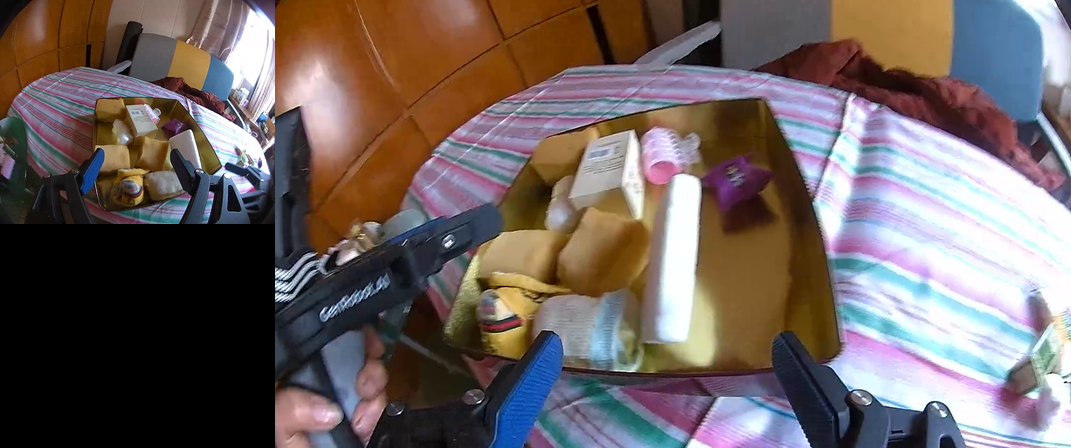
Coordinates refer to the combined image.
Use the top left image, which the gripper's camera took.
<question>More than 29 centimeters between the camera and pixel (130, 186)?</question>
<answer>Nope.</answer>
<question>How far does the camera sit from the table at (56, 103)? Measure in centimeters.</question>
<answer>31.3 centimeters or so.</answer>
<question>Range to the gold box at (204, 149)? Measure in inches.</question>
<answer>Roughly 9.6 inches.</answer>
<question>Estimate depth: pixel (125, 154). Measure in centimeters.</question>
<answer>It's roughly 19.3 centimeters from the lens.</answer>
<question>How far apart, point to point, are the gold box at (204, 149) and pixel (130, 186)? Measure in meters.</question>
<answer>roughly 0.228 meters</answer>
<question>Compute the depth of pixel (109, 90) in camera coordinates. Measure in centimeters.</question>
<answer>Around 42.4 centimeters.</answer>
